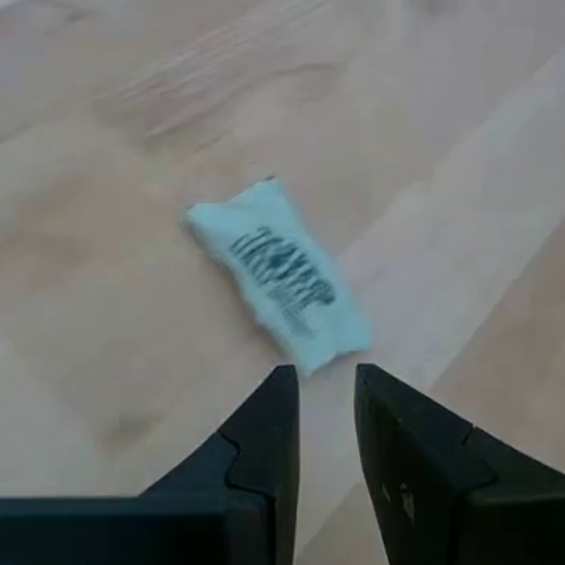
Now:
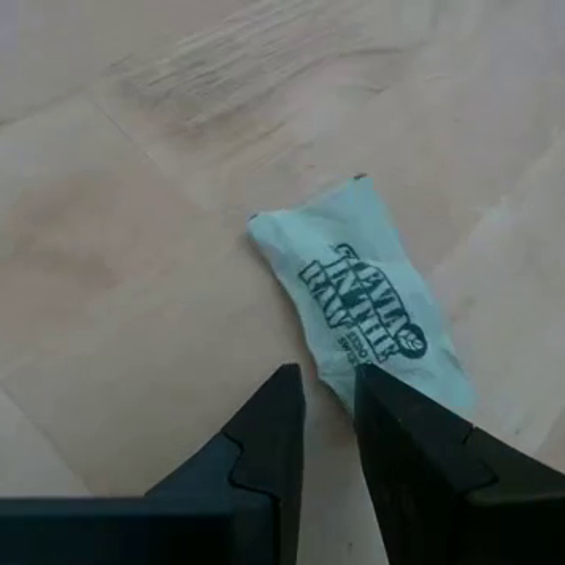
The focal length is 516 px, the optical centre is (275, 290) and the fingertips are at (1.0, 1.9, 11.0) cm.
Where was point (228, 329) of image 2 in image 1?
[174, 291]
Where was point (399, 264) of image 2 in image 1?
[303, 239]
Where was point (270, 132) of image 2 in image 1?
[217, 139]
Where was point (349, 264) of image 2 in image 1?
[269, 238]
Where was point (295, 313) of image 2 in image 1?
[231, 275]
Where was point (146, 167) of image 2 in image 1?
[113, 171]
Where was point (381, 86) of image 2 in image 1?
[311, 98]
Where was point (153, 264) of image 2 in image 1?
[114, 246]
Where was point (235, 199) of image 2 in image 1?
[181, 193]
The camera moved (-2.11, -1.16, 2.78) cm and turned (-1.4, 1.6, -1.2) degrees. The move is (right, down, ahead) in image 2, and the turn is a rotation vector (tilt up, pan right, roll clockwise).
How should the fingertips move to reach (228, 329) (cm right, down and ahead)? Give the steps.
In image 1: (174, 291)
Lens distortion: small
Corrected for the turn = (174, 291) rotated by (1.4, -1.6, 1.2) degrees = (159, 276)
Disparity in x = 159 − 228 = -69 px
Pixels from centre = 159 − 275 = -116 px
Depth = (focal length × move right − pixels from centre × move ahead) ÷ disparity = (516 × (-2.11) − (-116) × 2.78) ÷ (-69) = (-1088.76 − (-322.48)) ÷ (-69) = -766.28 ÷ (-69) = 11.1 cm
Right of the camera = (x − centre x) × depth ÷ focal length = (228 − 275) × 11.1 ÷ 516 = -1.0 cm
Down from the camera = (y − centre y) × depth ÷ focal length = (329 − 290) × 11.1 ÷ 516 = 0.8 cm
From the fingertips = (right, down, depth) − fingertips = (-1.0, 0.8, 11.1) − (1.0, 1.9, 11.0) = (-2.0, -1.1, 0.1) cm
Would closing now pinch that exact spot? maybe
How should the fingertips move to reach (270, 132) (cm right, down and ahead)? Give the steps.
In image 1: (217, 139)
Lens distortion: small
Corrected for the turn = (217, 139) rotated by (1.4, -1.6, 1.2) degrees = (205, 123)
Disparity in x = 205 − 270 = -65 px
Pixels from centre = 205 − 275 = -70 px
Depth = (focal length × move right − pixels from centre × move ahead) ÷ disparity = (516 × (-2.11) − (-70) × 2.78) ÷ (-65) = (-1088.76 − (-194.6)) ÷ (-65) = -894.16 ÷ (-65) = 13.8 cm
Right of the camera = (x − centre x) × depth ÷ focal length = (270 − 275) × 13.8 ÷ 516 = -0.1 cm
Down from the camera = (y − centre y) × depth ÷ focal length = (132 − 290) × 13.8 ÷ 516 = -4.2 cm
From the fingertips = (right, down, depth) − fingertips = (-0.1, -4.2, 13.8) − (1.0, 1.9, 11.0) = (-1.1, -6.1, 2.8) cm
Would closing now pinch that exact spot? no
